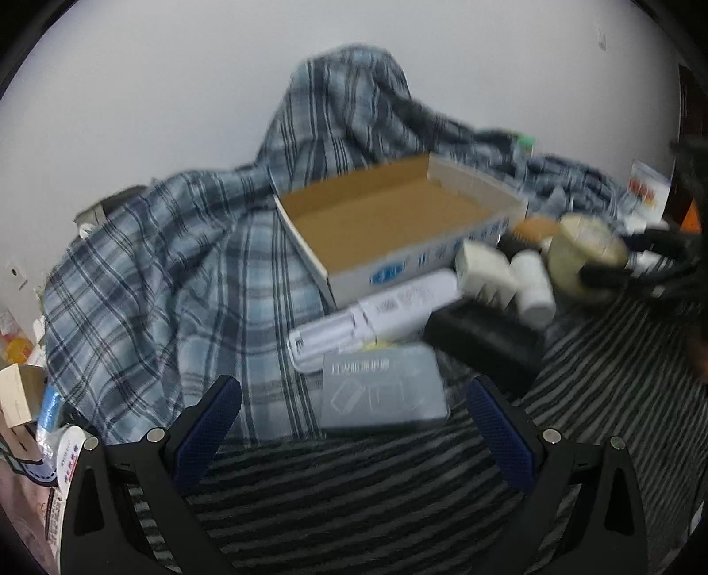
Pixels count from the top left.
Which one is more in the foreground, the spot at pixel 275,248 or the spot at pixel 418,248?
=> spot at pixel 418,248
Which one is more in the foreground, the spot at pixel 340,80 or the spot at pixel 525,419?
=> spot at pixel 525,419
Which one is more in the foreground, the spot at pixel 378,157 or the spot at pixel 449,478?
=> spot at pixel 449,478
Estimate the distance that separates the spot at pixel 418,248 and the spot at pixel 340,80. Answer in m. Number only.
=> 0.277
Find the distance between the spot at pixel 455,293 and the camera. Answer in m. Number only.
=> 0.198
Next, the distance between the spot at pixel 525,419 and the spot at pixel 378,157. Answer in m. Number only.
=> 0.384
